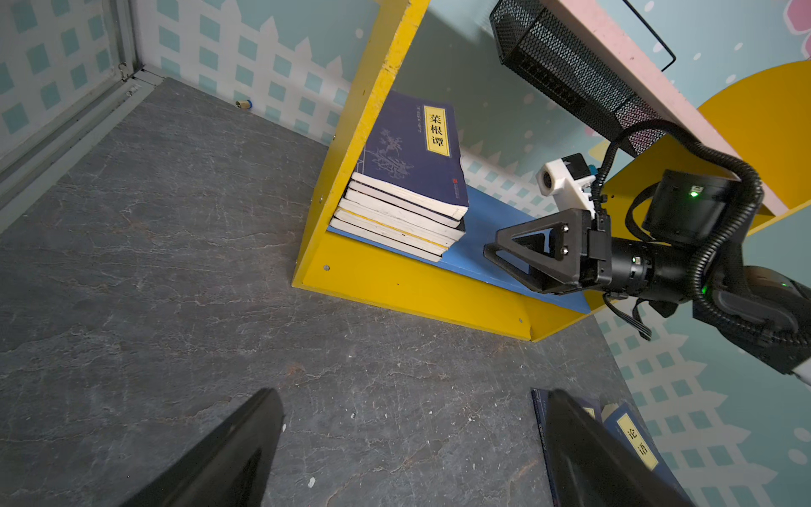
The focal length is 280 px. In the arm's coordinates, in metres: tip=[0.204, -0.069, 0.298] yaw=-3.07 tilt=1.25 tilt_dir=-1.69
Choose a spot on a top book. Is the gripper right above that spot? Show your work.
Top book: pixel (409, 164)
Where the gripper would land: (263, 485)
Offset right in the image ≈ 0.038 m
Offset up in the image ≈ 0.246 m
Image right, in the arm's axes = (cos(yaw), sin(yaw)) = (cos(-3.07), sin(-3.07)) = (-0.997, -0.072)
Image up, in the arm's axes = (-sin(yaw), cos(yaw)) = (0.072, -0.997)
Move = offset right · image right + offset up · image up = 0.038 · (-0.997, -0.072) + 0.246 · (0.072, -0.997) = (-0.020, -0.248) m
New position = tip + move = (0.204, -0.069) + (-0.020, -0.248) = (0.184, -0.317) m
Distance to move = √((-0.020)² + (-0.248)²) = 0.249 m
Lined up (within 0.02 m)? 0.249 ≥ 0.02, so no
